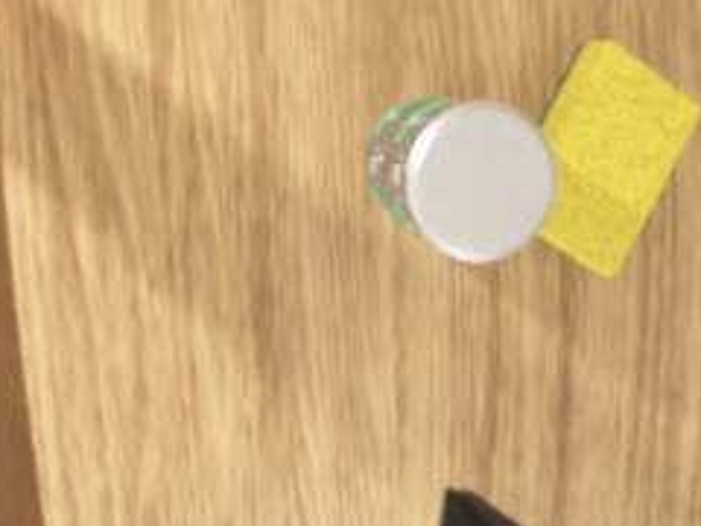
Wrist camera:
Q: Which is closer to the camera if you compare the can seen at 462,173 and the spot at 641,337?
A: It's the can seen at 462,173.
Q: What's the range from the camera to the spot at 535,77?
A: 52.7 cm, roughly.
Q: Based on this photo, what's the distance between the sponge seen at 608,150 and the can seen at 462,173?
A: 12.9 cm
